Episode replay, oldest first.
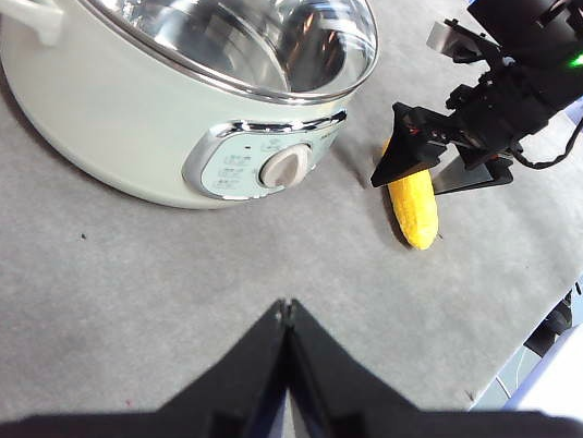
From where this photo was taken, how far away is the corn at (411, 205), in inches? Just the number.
18.6
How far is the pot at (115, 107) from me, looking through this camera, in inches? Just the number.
11.1
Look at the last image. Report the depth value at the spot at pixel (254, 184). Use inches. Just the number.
12.9
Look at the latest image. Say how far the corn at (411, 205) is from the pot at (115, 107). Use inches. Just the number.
11.4
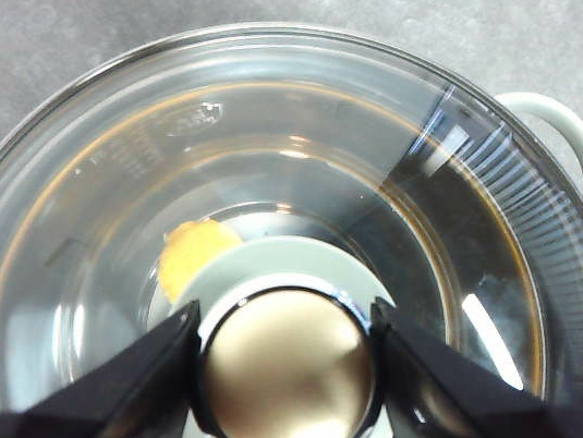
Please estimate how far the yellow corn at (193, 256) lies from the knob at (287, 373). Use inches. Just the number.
3.5
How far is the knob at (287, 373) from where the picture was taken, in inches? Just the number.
4.1
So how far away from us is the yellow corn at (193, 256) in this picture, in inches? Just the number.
7.2
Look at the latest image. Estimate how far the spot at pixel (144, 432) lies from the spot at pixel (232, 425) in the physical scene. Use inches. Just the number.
0.8
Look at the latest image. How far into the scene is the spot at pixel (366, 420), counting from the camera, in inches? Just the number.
4.1
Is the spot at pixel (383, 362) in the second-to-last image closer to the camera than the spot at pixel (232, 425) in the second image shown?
No.
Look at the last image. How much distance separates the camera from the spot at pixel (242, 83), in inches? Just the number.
7.1
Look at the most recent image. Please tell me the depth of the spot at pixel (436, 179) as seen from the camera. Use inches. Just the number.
7.6
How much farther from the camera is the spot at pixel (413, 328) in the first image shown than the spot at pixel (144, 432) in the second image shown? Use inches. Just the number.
13.4
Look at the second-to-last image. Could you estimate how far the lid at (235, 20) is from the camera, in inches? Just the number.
17.4
